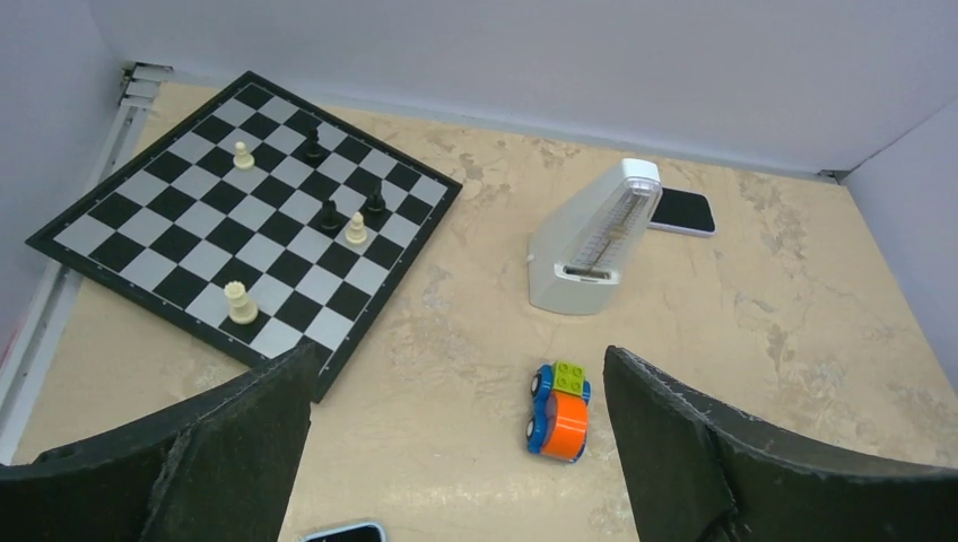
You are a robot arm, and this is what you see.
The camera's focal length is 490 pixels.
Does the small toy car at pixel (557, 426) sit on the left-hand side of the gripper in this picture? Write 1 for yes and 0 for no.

0

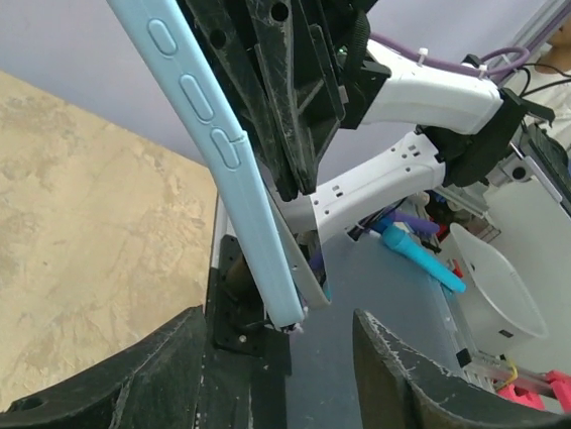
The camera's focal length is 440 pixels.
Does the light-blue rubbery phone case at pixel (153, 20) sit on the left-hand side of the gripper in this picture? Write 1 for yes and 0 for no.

1

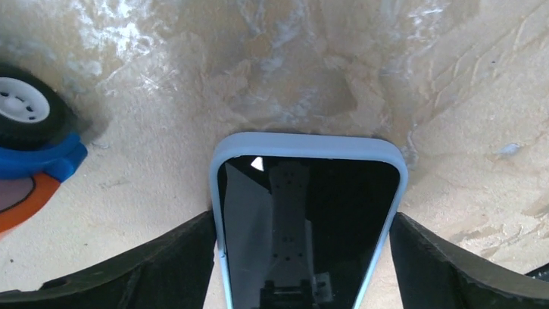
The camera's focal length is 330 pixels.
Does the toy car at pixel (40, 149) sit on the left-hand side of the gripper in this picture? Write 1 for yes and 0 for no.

1

